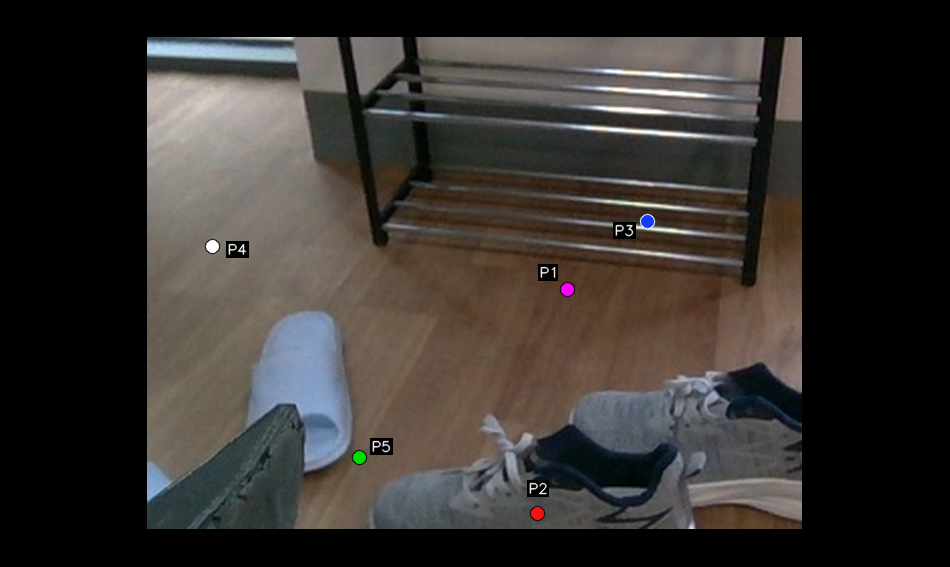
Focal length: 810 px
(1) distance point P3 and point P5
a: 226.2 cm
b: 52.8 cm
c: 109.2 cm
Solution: b
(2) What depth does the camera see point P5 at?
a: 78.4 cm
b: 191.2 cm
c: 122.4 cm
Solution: a
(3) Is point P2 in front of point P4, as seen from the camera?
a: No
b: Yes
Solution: b
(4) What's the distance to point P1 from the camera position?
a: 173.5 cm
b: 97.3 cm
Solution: b
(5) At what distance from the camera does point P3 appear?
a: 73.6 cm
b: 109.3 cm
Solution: b
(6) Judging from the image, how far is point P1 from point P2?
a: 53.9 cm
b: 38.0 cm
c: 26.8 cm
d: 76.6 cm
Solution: b
